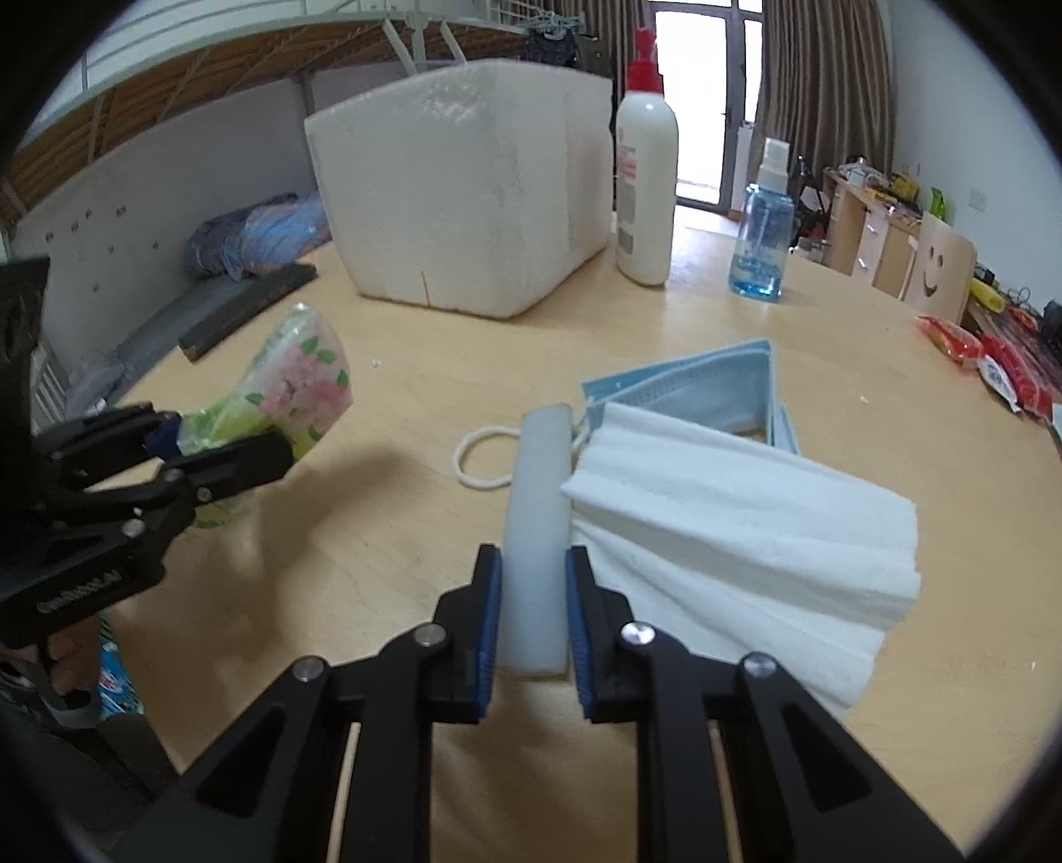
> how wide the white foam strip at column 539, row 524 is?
2.2 cm
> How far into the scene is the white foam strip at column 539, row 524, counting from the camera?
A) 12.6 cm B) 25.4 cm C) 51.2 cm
A)
